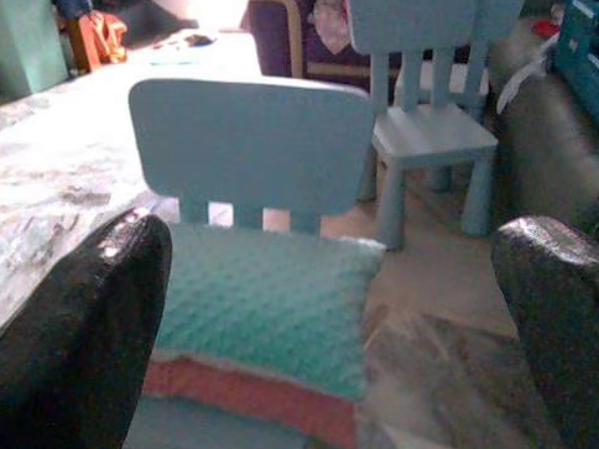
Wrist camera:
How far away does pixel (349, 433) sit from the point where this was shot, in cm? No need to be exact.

The camera sees pixel (349, 433) at a depth of 63 centimeters.

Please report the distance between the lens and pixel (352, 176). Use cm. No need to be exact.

Pixel (352, 176) sits 73 centimeters from the camera.

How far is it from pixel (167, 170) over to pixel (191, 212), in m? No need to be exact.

The 3D distance between pixel (167, 170) and pixel (191, 212) comes to 0.08 meters.

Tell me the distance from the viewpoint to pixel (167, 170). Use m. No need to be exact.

The depth of pixel (167, 170) is 0.80 meters.

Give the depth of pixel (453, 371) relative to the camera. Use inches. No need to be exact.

The estimated depth of pixel (453, 371) from the camera is 44 inches.

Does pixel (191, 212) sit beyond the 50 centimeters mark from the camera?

yes

